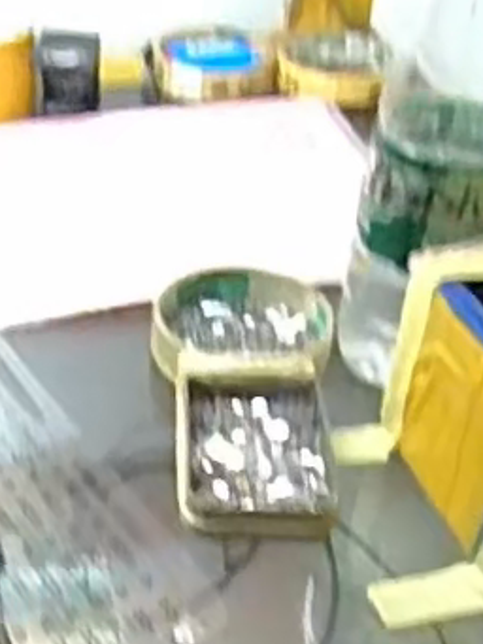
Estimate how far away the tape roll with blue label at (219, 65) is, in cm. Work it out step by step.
Opposite edges: (150, 70), (273, 56)
Actual span ≈ 8.4 cm
Span in the image = √((273 - 150)² + (70 - 56)²) = 124 px
Focal length ≈ 1100 px
Depth = focal length × actual span / span in the image = 1100 × 8.4 / 124 = 74.5 cm
